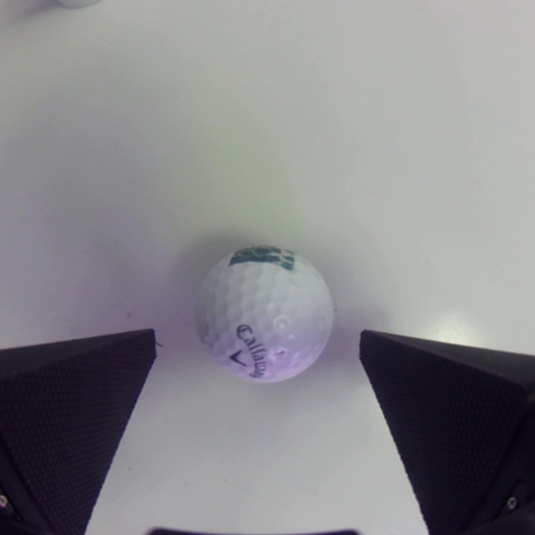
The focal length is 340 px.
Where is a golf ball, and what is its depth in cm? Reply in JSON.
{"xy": [264, 313], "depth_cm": 8.8}
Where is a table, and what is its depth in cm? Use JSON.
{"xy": [393, 148], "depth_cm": 13.1}
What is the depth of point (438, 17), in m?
0.136
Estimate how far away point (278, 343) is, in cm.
8.9
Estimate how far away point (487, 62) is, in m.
0.131
